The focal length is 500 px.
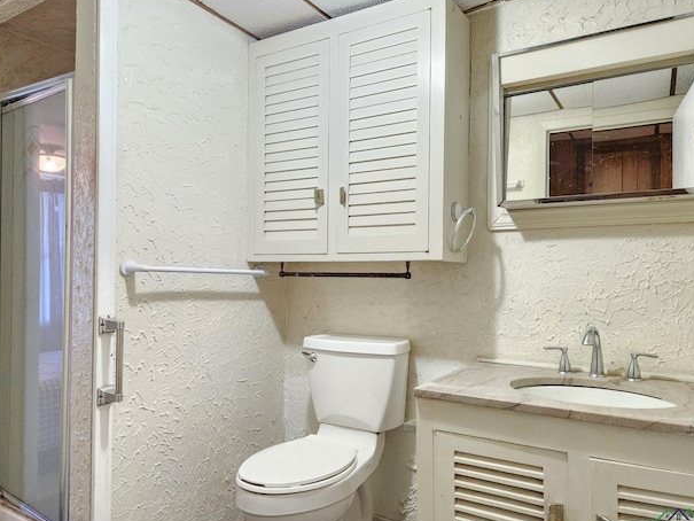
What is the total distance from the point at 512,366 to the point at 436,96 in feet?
3.13

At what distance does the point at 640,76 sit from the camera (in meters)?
1.53

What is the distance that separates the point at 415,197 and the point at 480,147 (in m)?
0.37

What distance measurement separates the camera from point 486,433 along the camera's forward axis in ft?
4.27

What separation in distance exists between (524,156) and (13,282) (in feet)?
6.33

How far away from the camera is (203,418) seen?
1871mm

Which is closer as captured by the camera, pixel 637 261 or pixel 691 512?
pixel 691 512

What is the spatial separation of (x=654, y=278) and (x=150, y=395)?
168 centimetres

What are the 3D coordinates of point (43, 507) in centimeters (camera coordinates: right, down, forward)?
(-109, 89, 178)

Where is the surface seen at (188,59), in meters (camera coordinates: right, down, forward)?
(-0.58, -0.73, 1.82)

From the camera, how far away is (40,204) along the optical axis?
1.80 meters

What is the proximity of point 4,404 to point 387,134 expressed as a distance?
1773 millimetres

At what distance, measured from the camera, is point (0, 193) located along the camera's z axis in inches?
76.3

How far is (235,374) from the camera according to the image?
6.61 ft

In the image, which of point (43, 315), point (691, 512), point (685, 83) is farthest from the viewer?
point (43, 315)

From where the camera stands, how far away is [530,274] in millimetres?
1751

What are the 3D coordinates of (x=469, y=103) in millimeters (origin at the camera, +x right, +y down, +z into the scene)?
(461, -588, 1867)

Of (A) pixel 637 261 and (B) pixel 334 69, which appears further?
(B) pixel 334 69

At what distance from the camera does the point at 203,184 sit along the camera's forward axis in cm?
188

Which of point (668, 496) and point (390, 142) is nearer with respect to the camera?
point (668, 496)

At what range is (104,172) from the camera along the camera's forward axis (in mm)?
1528

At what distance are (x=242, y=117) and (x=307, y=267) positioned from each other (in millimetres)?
690

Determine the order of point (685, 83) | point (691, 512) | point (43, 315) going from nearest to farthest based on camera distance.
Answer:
point (691, 512) → point (685, 83) → point (43, 315)
